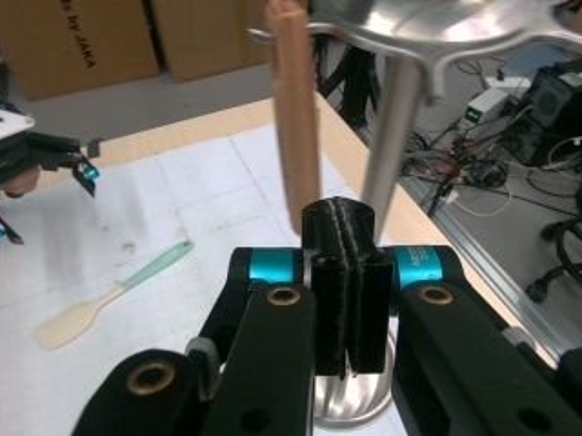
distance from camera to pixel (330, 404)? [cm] The depth is 41.2 cm.
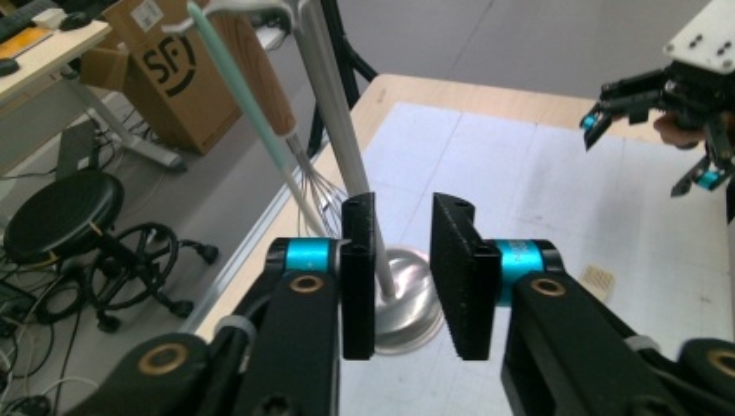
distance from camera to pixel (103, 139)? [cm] The depth is 191.4 cm.
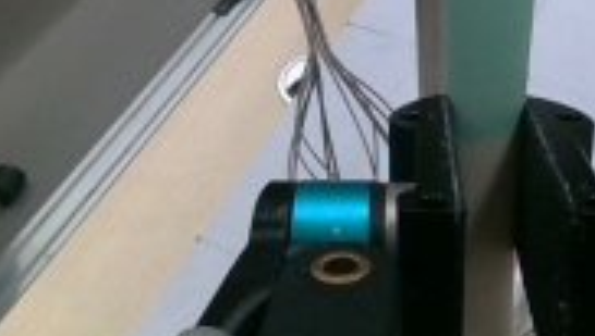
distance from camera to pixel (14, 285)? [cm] The depth is 119.8 cm.
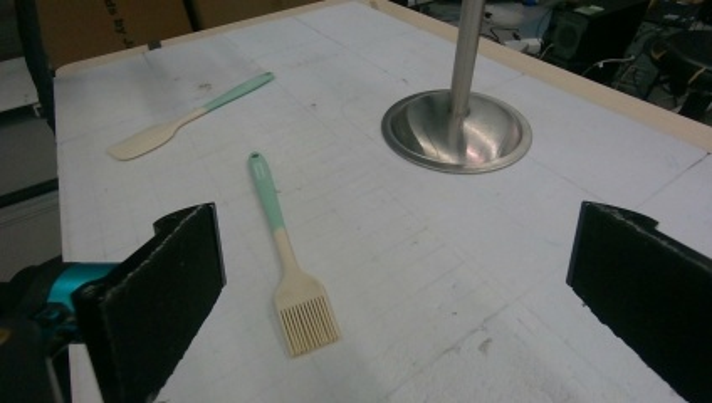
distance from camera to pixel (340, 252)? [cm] The depth is 26.4 cm.
